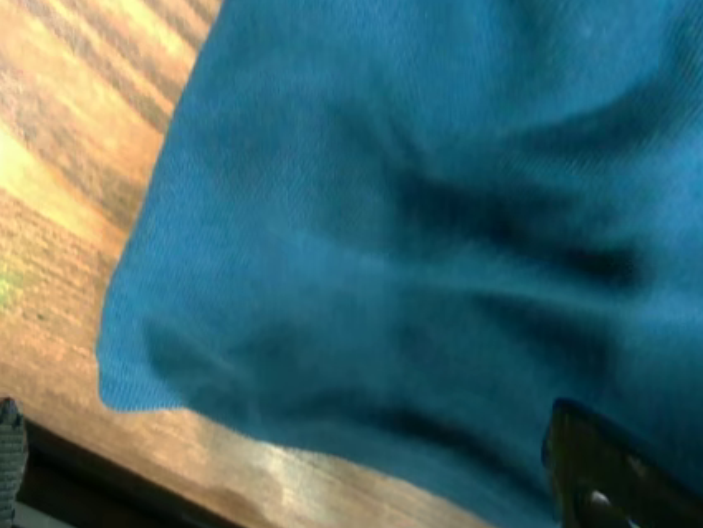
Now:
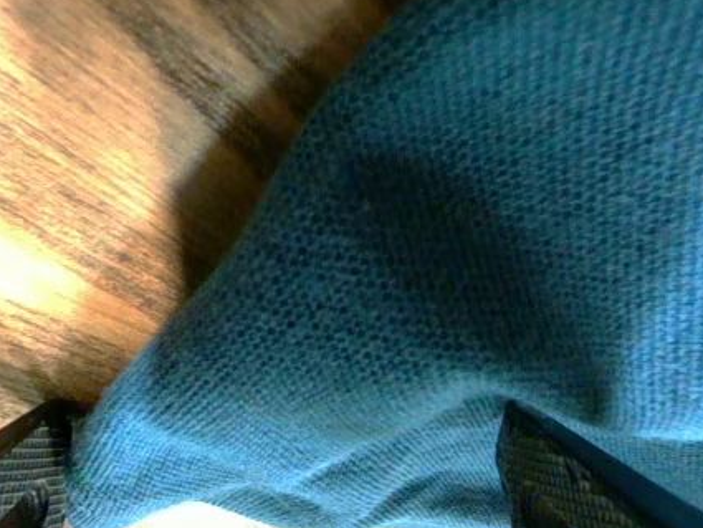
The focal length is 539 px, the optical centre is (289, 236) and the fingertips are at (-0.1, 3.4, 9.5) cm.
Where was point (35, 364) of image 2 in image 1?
[86, 284]
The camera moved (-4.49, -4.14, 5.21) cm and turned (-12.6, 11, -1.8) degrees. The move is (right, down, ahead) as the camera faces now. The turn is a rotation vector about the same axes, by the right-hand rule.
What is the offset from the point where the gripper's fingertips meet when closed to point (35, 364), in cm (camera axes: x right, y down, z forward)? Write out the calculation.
Same point in image 1: (86, 284)
Lens distortion: small
Corrected for the turn = (86, 284) rotated by (12.6, -11, 1.8) degrees = (-45, 155)
Disparity in y = 155 − 364 = -209 px
Pixels from centre = 155 − 236 = -81 px
Depth = (focal length × move down − pixels from centre × move ahead) ÷ disparity = (539 × (-4.14) − (-81) × 5.21) ÷ (-209) = (-2231.46 − (-422.01)) ÷ (-209) = -1809.45 ÷ (-209) = 8.7 cm
Right of the camera = (x − centre x) × depth ÷ focal length = (35 − 289) × 8.7 ÷ 539 = -4.1 cm
Down from the camera = (y − centre y) × depth ÷ focal length = (364 − 236) × 8.7 ÷ 539 = 2.1 cm
From the fingertips = (right, down, depth) − fingertips = (-4.1, 2.1, 8.7) − (-0.1, 3.4, 9.5) = (-4.0, -1.3, -0.8) cm
Between the fingers? maybe
